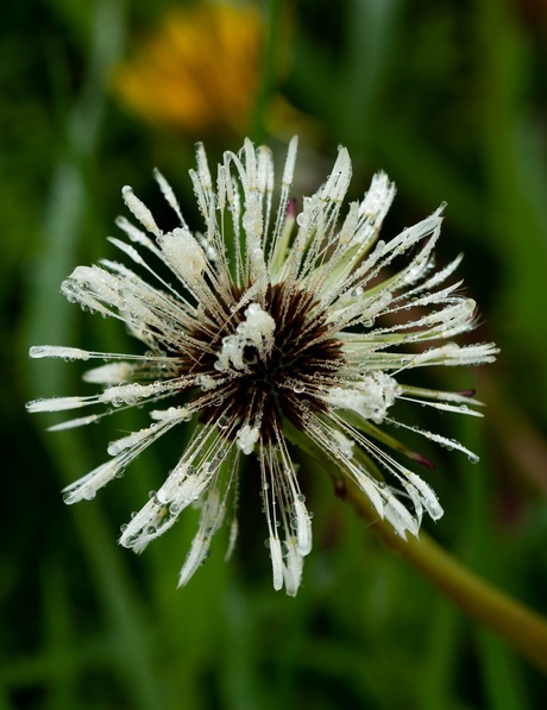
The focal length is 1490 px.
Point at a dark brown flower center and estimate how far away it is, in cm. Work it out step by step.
Location: (271, 370)
Edge pixels: (200, 416), (326, 325)
Apparent size = sqrt((326 - 200)**2 + (416 - 325)**2) = 155 px
Physical size ~ 1.2 cm
Distance from the camera = focal length * physical size / apparent size = 1490 * 1.2 / 155 = 11.5 cm
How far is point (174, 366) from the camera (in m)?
0.117
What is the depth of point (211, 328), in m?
0.118
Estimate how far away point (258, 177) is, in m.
0.118
